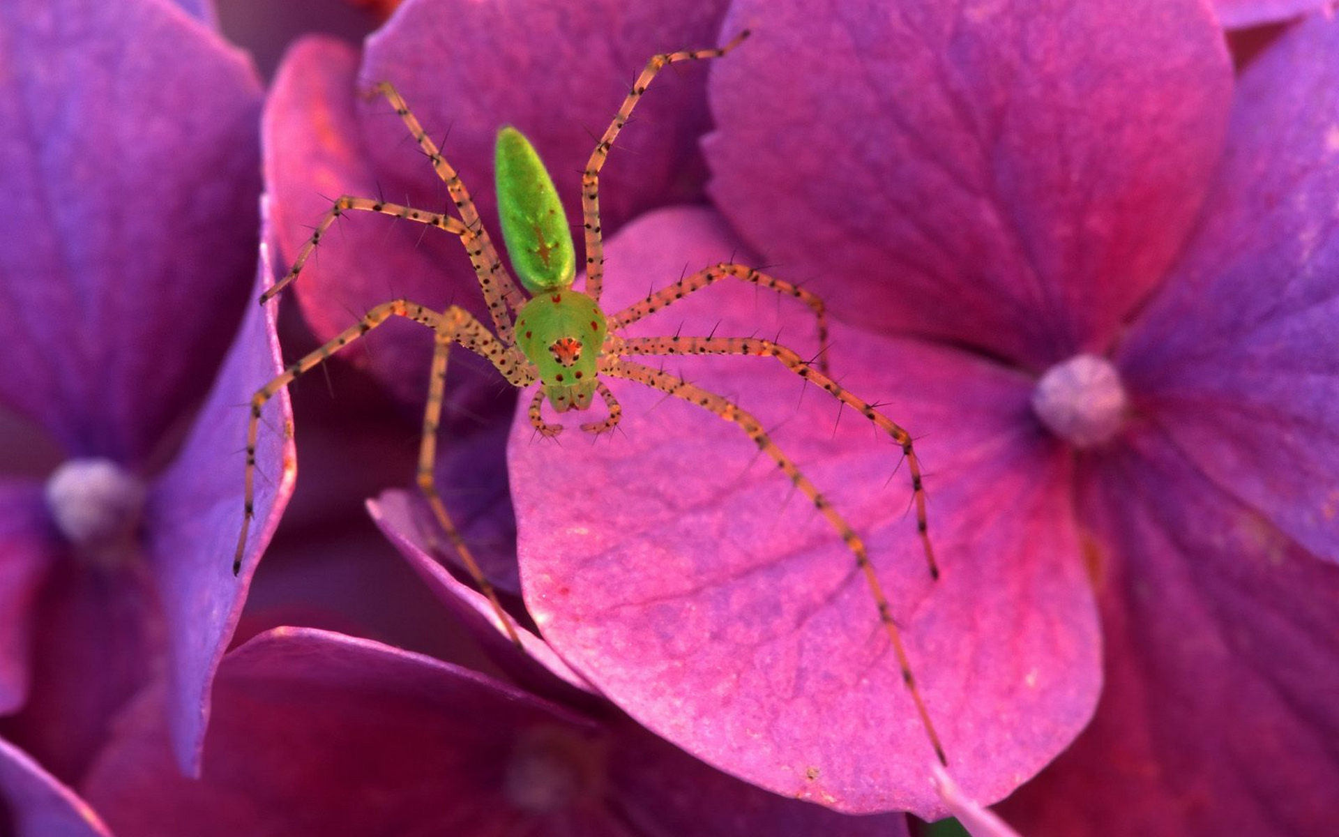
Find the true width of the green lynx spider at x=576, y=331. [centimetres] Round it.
3 centimetres
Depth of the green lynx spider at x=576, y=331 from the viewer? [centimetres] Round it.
10 centimetres
